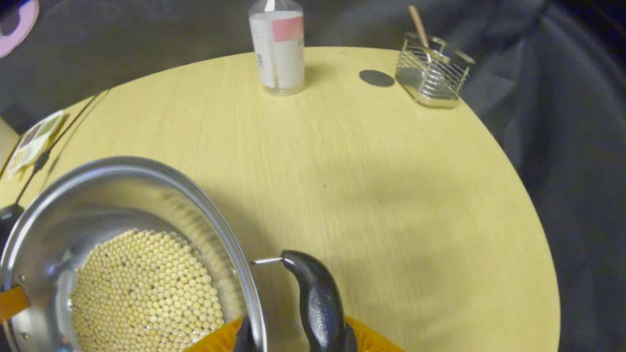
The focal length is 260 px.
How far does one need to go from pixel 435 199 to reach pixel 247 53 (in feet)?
1.352

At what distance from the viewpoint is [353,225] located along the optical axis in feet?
0.691

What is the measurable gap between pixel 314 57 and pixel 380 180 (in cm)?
30.2

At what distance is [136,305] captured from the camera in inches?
5.56

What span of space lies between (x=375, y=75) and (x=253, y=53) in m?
0.222

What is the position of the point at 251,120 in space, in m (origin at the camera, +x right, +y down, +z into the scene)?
(-0.071, -0.076, 0.287)

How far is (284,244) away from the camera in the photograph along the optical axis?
0.641 feet

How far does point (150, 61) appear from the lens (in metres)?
0.356

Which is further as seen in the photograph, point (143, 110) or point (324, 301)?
point (143, 110)

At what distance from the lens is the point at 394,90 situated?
1.154ft

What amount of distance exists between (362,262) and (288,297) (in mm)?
67

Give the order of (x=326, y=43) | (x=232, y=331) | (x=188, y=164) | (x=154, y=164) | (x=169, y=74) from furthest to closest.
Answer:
(x=326, y=43) > (x=169, y=74) > (x=188, y=164) > (x=154, y=164) > (x=232, y=331)

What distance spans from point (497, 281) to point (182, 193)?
290 mm

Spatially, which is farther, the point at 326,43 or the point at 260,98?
the point at 326,43

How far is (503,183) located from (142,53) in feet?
2.009

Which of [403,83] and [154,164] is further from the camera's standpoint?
[403,83]

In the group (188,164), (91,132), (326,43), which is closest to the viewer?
(188,164)

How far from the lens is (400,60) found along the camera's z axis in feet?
1.133

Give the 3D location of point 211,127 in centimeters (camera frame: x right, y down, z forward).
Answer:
(-11.8, -7.0, 27.9)

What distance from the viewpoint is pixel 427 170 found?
10.12 inches

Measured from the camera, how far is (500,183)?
259 mm

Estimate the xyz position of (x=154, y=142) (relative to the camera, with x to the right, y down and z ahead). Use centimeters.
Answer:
(-19.0, -5.5, 26.2)

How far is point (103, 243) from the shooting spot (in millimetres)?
170
